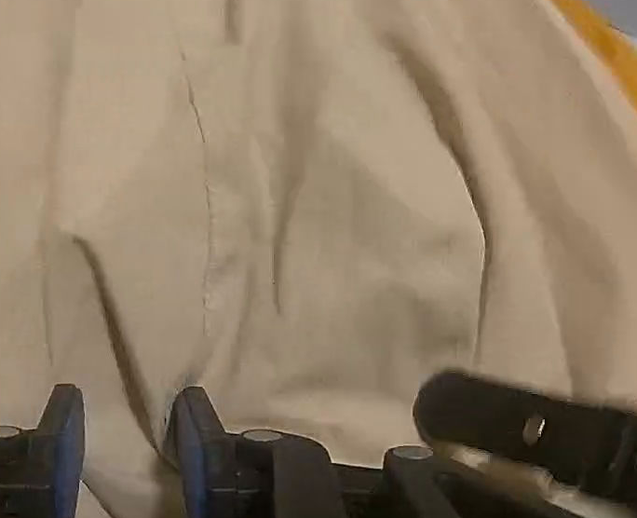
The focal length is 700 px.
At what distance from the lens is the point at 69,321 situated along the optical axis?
138 millimetres

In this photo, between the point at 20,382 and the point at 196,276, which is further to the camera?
the point at 196,276

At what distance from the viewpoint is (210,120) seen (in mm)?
171

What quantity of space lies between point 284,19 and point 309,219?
6.7 cm

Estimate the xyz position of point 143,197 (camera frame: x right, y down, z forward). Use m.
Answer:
(-0.039, -0.014, 0.153)

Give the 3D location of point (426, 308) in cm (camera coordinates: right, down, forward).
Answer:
(2.8, 1.3, 17.8)

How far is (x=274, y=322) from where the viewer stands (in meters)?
0.161

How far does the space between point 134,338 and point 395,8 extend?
14.2cm

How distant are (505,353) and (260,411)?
0.074 m

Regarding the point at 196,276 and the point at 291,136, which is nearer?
the point at 196,276

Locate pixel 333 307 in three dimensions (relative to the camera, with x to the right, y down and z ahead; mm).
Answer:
(4, 12, 168)

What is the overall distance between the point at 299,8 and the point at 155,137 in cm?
7.2

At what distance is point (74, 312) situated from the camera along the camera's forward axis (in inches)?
5.46

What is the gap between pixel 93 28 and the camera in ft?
0.542

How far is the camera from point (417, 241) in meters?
0.183

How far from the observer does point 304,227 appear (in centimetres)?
17.3

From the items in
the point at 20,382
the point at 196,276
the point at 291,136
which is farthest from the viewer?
the point at 291,136

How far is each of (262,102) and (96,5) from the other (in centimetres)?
5.2

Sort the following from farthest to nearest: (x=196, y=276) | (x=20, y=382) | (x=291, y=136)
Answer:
1. (x=291, y=136)
2. (x=196, y=276)
3. (x=20, y=382)

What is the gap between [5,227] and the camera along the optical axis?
0.449 ft

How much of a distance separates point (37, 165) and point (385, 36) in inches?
4.73

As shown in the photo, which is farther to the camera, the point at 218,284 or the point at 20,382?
the point at 218,284

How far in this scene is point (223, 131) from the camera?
0.172 m
